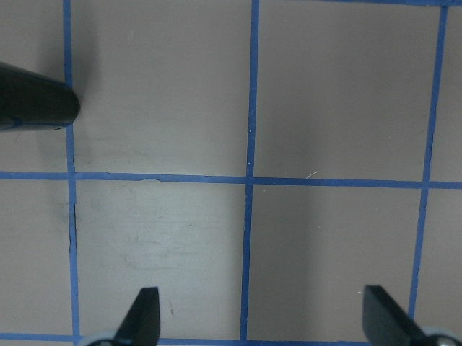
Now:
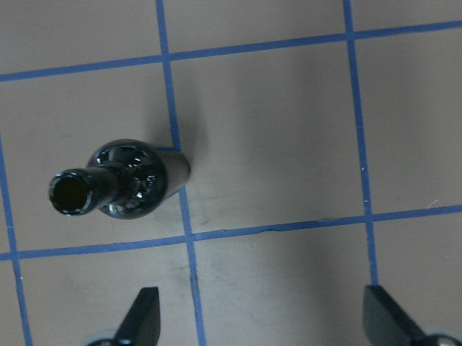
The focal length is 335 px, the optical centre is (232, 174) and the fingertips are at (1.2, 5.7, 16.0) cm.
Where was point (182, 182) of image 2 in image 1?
[70, 117]
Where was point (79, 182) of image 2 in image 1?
out of view
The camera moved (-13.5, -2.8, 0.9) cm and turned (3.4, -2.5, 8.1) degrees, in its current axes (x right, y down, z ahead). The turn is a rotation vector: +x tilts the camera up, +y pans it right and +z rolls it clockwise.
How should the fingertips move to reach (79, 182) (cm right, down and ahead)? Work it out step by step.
Match in image 1: out of view, so can't triangulate
Depth by eye: about 19.8 cm
Right of the camera = (x - centre x) * depth / focal length = (79 - 232) * 19.8 / 335 = -9.0 cm
Down from the camera = (y - centre y) * depth / focal length = (182 - 174) * 19.8 / 335 = 0.5 cm
From the fingertips = (right, down, depth) - fingertips = (-9.0, 0.5, 19.8) - (1.2, 5.7, 16.0) = (-10.2, -5.2, 3.8) cm
Between the fingers? no
